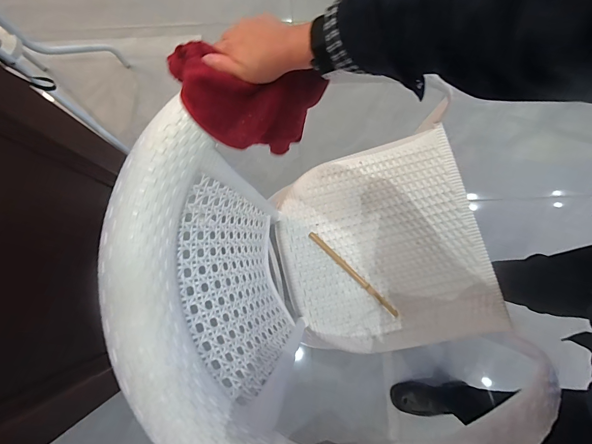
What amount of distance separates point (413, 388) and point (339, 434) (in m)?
0.272

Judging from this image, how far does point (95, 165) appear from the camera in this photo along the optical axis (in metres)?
0.690

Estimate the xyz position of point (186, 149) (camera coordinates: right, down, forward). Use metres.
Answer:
(-0.142, -0.094, 0.419)

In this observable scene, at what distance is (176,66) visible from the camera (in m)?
0.432

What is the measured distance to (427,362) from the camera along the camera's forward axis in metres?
1.126

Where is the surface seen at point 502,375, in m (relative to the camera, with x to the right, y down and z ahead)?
(0.644, 0.477, 1.077)

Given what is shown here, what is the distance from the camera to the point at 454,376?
109.9 cm

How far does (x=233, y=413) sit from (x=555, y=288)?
2.276 ft

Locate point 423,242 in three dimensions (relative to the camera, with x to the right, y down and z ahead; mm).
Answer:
(280, 43, 738)

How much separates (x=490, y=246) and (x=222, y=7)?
133.1 cm

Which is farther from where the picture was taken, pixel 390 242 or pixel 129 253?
pixel 390 242

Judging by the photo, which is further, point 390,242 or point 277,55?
point 390,242

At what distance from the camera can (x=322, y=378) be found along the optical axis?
1.083 metres

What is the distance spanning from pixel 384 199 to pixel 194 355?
0.526 metres

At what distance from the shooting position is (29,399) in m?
0.518

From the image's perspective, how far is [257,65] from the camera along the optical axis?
408 millimetres

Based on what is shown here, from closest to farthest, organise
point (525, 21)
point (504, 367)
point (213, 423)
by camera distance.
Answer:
1. point (525, 21)
2. point (213, 423)
3. point (504, 367)

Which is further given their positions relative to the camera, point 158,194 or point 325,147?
point 325,147

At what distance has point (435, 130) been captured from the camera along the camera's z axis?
77.0cm

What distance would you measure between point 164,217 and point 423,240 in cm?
55.8

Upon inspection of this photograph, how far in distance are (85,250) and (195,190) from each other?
1.432ft

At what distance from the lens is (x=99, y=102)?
1346 millimetres

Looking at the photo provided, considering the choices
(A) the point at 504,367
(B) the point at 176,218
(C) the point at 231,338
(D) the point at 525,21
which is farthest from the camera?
(A) the point at 504,367
